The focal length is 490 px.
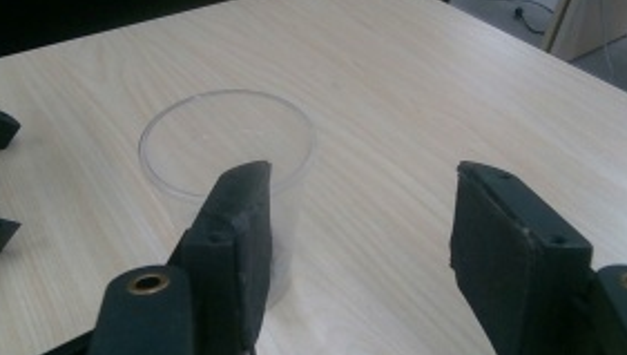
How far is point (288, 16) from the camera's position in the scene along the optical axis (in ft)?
1.581

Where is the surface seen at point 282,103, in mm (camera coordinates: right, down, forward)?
(-14, -33, 216)

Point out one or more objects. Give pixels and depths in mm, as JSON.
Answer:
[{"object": "cup", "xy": [190, 152], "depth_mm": 220}]

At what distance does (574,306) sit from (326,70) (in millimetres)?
359

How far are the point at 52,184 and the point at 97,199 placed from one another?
3.4cm

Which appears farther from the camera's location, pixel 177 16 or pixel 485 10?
pixel 485 10

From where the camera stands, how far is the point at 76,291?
252 mm

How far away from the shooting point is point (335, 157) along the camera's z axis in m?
0.332

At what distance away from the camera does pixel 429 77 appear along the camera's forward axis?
1.346 ft

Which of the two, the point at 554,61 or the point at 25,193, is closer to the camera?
the point at 25,193

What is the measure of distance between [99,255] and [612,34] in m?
1.970

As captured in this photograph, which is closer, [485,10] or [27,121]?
[27,121]

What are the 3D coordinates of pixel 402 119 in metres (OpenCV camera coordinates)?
(0.068, -0.044, 0.366)

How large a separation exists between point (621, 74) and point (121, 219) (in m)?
1.805

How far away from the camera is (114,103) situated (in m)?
0.369

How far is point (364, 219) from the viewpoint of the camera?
0.959 feet

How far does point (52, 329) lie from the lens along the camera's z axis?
0.236 metres

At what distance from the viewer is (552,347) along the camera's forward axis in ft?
0.246
